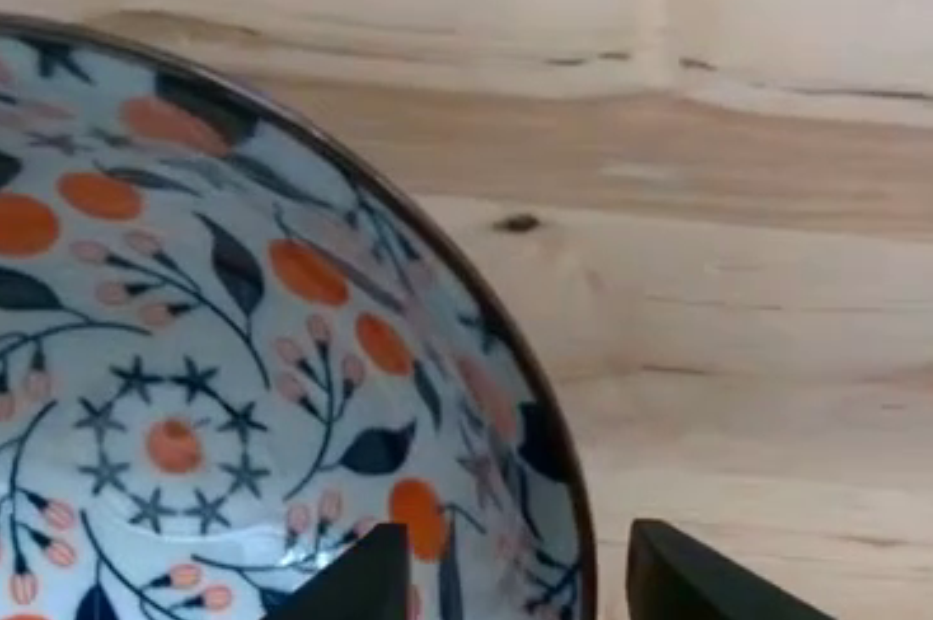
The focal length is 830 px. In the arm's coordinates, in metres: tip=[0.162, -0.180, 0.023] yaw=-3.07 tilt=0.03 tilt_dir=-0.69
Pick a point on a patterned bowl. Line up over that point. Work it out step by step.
Patterned bowl: pixel (64, 346)
Where the gripper would land: (524, 556)
Error right in the image ~ -0.067 m
Error up in the image ~ 0.023 m
Image right, in the arm's axes = (cos(yaw), sin(yaw)) = (cos(-3.07), sin(-3.07)) = (-0.997, -0.072)
Image up, in the arm's axes = (-sin(yaw), cos(yaw)) = (0.072, -0.997)
Move = error right * image right + error up * image up = -0.067 * (-0.997, -0.072) + 0.023 * (0.072, -0.997) = (0.068, -0.018) m
Target = tip + move = (0.162, -0.180) + (0.068, -0.018) = (0.230, -0.198) m
Distance to move = sqrt(0.068**2 + (-0.018)**2) = 0.070 m
Lined up to begin with (within 0.02 m)? 0.070 >= 0.02, so no
